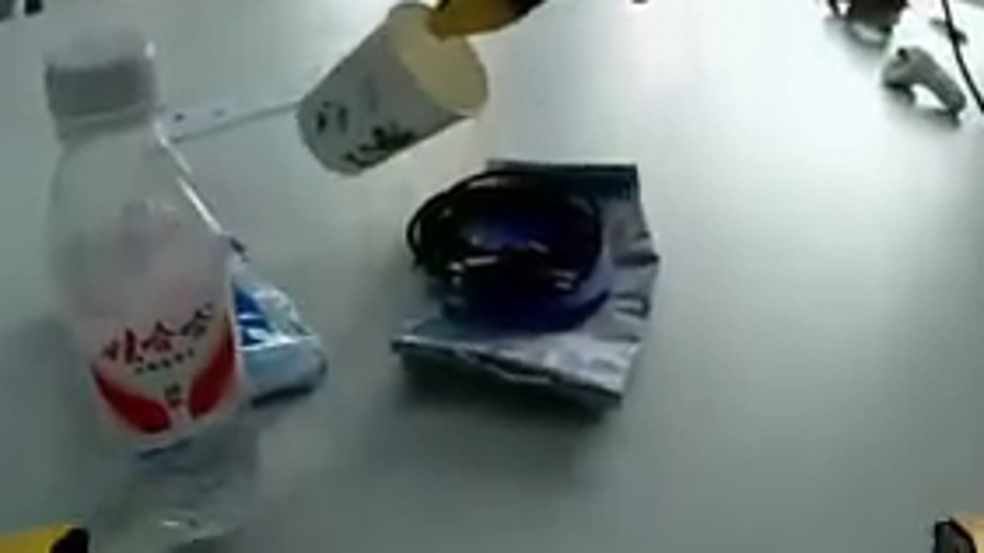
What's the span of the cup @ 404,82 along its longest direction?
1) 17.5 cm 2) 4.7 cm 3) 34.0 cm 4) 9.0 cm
4) 9.0 cm
